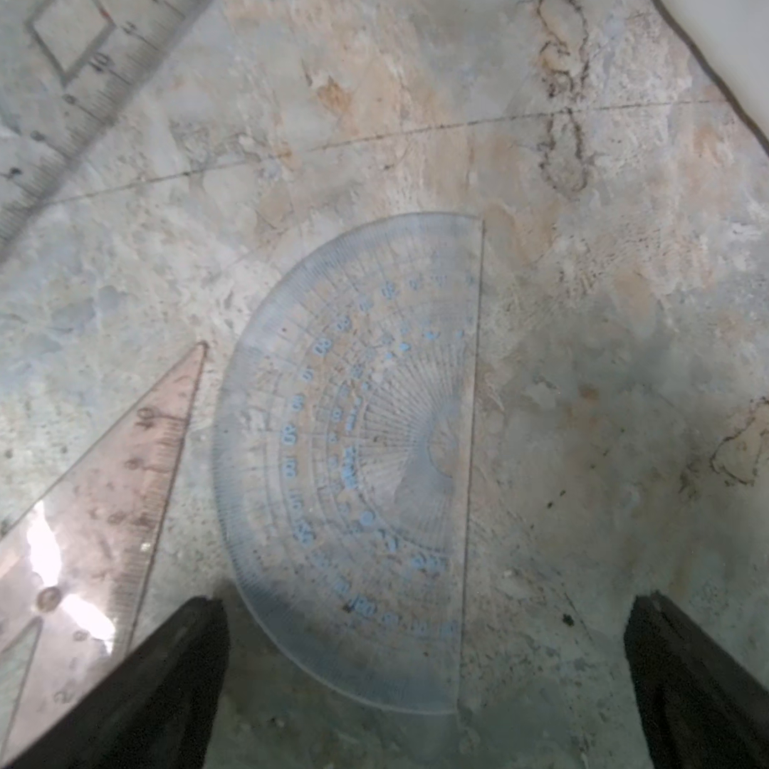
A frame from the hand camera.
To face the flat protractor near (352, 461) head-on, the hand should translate 1.6 cm left and 1.8 cm up.
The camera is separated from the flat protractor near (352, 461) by 10.9 cm.
